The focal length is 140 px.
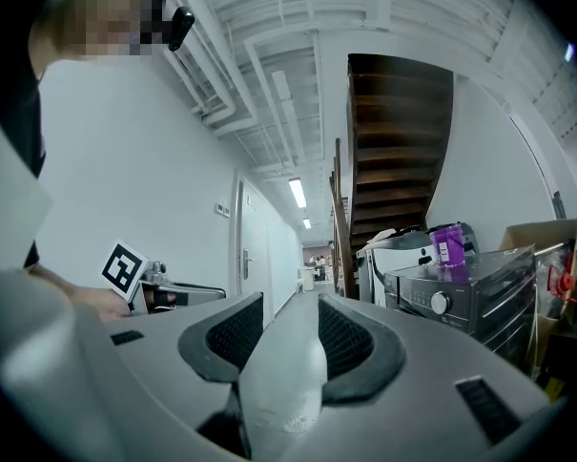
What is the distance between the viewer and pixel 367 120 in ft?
3.645

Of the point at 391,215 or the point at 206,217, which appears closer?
the point at 206,217

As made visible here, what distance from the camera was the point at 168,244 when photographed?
75.3 centimetres

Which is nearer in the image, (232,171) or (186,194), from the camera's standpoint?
(186,194)

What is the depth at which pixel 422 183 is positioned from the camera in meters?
1.460

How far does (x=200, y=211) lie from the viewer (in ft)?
3.478

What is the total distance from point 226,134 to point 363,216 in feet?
6.720

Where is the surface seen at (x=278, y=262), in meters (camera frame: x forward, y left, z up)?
(2.861, 0.192, -0.644)

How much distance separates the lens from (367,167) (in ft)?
4.735

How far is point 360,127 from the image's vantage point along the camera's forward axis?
1136mm

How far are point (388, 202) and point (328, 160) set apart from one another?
105.7 cm

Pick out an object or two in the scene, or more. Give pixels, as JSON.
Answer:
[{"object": "machine", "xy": [463, 295]}]

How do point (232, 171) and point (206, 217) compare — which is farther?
point (232, 171)

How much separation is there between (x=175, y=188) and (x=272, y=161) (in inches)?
63.44

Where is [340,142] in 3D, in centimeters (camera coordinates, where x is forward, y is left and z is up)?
(159.5, -66.7, 112.4)

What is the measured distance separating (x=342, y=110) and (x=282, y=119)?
673 mm

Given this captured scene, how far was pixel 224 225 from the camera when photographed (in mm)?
1358

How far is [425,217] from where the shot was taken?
169.1 cm
